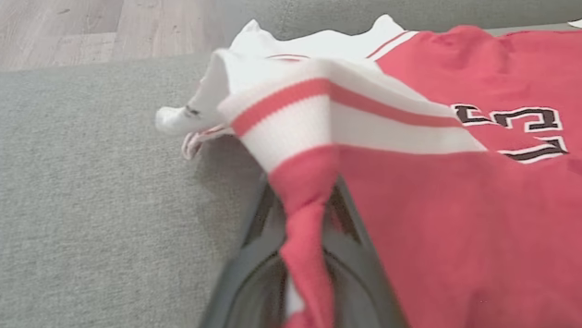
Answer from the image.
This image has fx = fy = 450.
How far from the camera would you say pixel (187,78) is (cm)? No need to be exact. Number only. 30
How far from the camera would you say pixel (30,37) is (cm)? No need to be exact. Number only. 108
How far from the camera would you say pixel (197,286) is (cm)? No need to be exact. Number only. 17
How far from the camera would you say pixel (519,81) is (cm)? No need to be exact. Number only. 27
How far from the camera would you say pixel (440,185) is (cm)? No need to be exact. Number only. 13
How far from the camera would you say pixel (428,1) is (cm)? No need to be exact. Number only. 52
